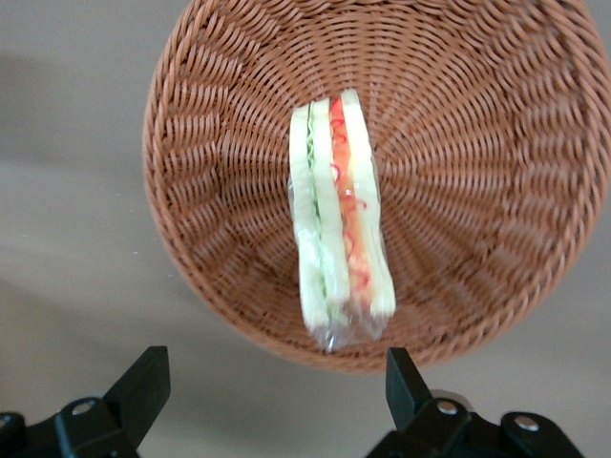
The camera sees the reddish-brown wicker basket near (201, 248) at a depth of 27.5 centimeters.
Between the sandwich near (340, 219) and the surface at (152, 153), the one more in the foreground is the sandwich near (340, 219).
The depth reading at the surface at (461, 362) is 33.1 centimeters.
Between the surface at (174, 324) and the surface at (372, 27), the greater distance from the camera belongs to the surface at (174, 324).
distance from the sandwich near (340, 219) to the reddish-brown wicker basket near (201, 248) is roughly 12.2 centimeters
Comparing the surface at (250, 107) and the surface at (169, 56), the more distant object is the surface at (250, 107).
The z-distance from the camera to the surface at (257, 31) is 25.0 centimeters.
